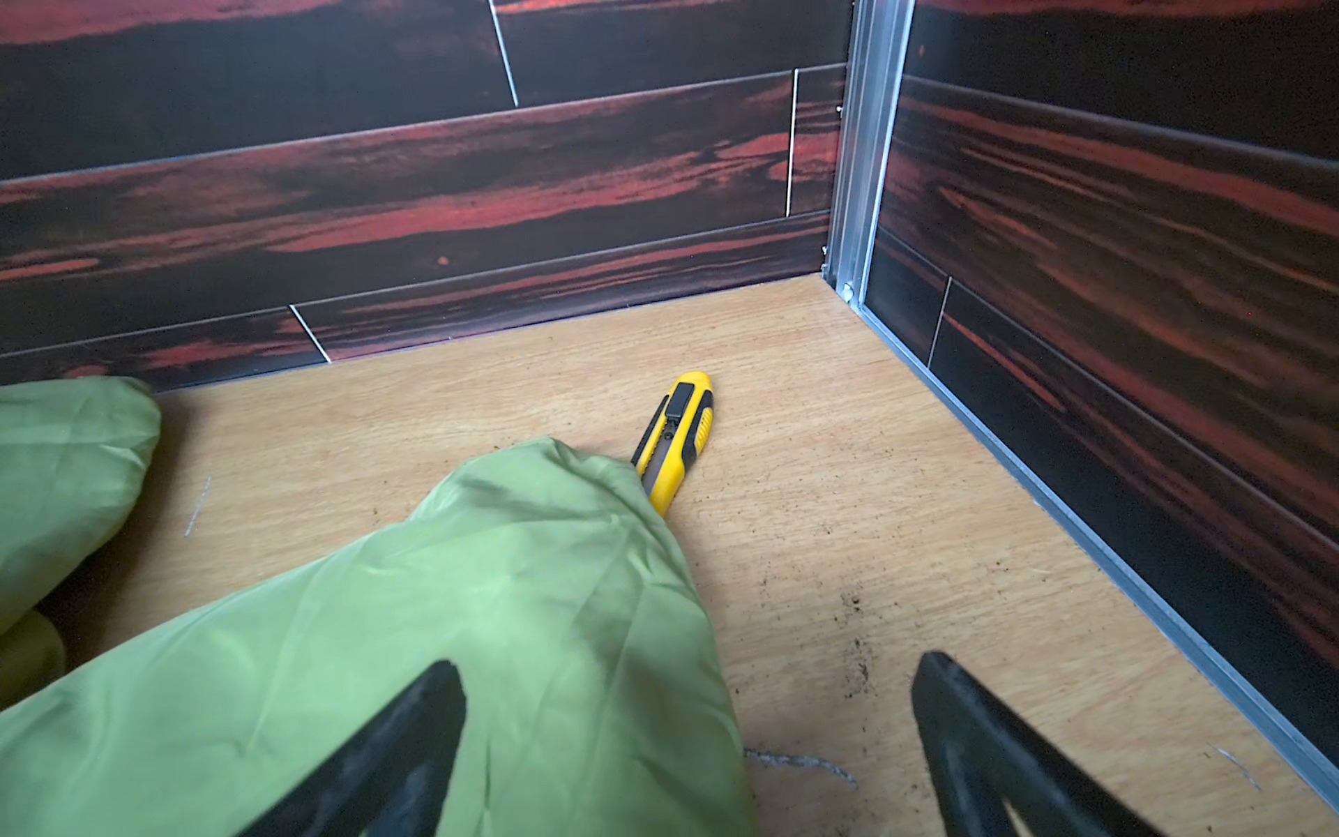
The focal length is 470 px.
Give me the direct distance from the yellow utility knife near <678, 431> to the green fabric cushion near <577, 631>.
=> 13.4 cm
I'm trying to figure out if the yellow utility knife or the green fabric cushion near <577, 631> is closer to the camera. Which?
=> The green fabric cushion
